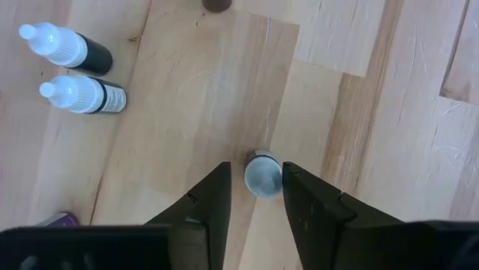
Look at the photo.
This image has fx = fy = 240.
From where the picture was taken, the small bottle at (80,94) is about 0.106 metres away.
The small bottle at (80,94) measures 0.017 metres across.
